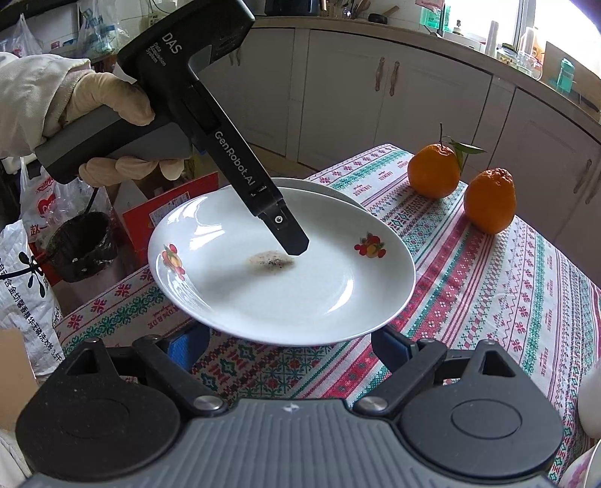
The distance between the camera and the spot at pixel column 383, row 211 comes out to 33.7 centimeters.
Along the optical axis, the black pot near column 82, row 244 is offset behind the spot at pixel column 98, row 303 by 56.5 centimeters.
The estimated depth of the spot at pixel column 308, row 170 from the camera is 135.2 centimeters.
